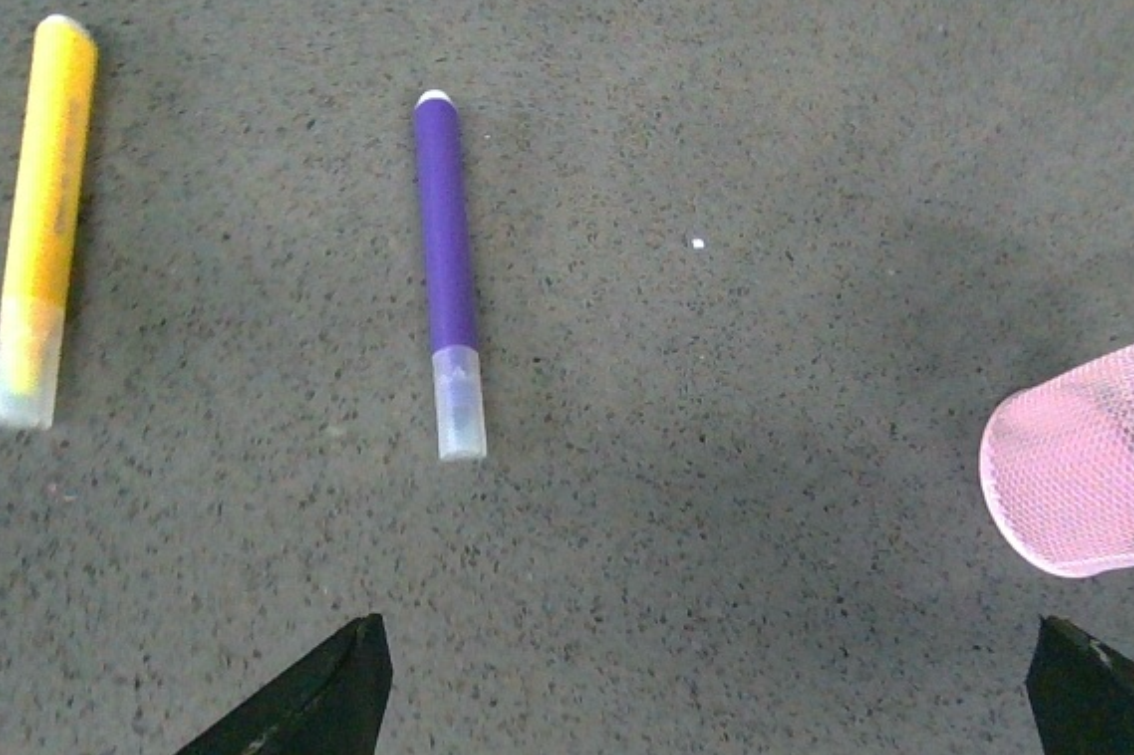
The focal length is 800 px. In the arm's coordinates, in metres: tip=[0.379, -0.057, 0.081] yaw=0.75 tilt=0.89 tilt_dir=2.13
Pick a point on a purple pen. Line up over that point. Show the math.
Purple pen: at (451, 289)
Going straight down, the gripper lands at: (530, 713)
Gap right in the image ≈ -0.038 m
Gap up in the image ≈ 0.131 m
Image right, in the arm's axes = (cos(yaw), sin(yaw)) = (cos(0.75), sin(0.75)) = (0.732, 0.682)
Image up, in the arm's axes = (-sin(yaw), cos(yaw)) = (-0.682, 0.732)
Move = gap right × image right + gap up × image up = -0.038 × (0.732, 0.682) + 0.131 × (-0.682, 0.732) = (-0.117, 0.070) m
Target = tip + move = (0.379, -0.057) + (-0.117, 0.070) = (0.262, 0.013) m
Distance to move = √((-0.117)² + 0.070²) = 0.136 m
Lined up already (within 0.02 m)? 0.136 ≥ 0.02, so no
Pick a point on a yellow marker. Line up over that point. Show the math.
Yellow marker: at (64, 52)
Going straight down, the gripper lands at: (530, 713)
Gap right in the image ≈ -0.161 m
Gap up in the image ≈ 0.190 m
Image right, in the arm's axes = (cos(yaw), sin(yaw)) = (cos(0.75), sin(0.75)) = (0.732, 0.682)
Image up, in the arm's axes = (-sin(yaw), cos(yaw)) = (-0.682, 0.732)
Move = gap right × image right + gap up × image up = -0.161 × (0.732, 0.682) + 0.190 × (-0.682, 0.732) = (-0.247, 0.029) m
Target = tip + move = (0.379, -0.057) + (-0.247, 0.029) = (0.132, -0.028) m
Distance to move = √((-0.247)² + 0.029²) = 0.249 m
Lined up already (within 0.02 m)? 0.249 ≥ 0.02, so no
